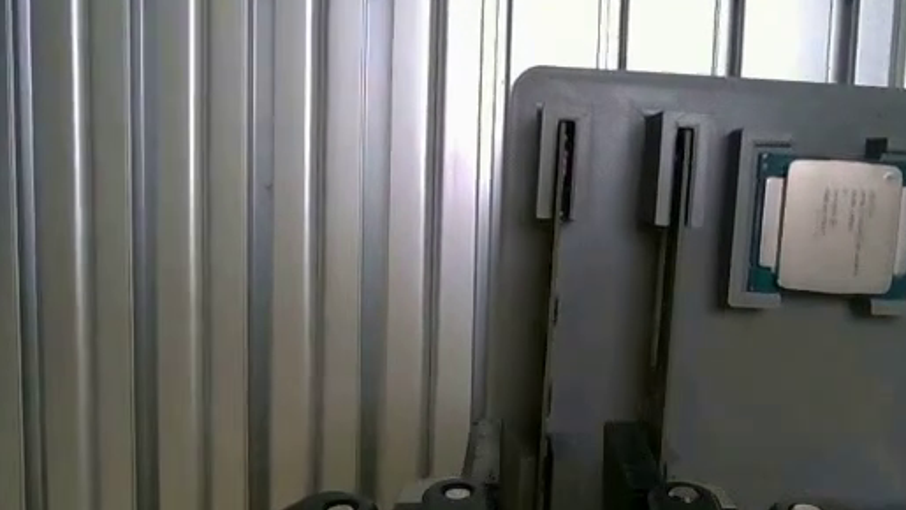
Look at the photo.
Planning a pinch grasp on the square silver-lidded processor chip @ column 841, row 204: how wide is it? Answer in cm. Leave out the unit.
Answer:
3.8
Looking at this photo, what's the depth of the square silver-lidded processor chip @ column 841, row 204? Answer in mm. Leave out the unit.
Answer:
218
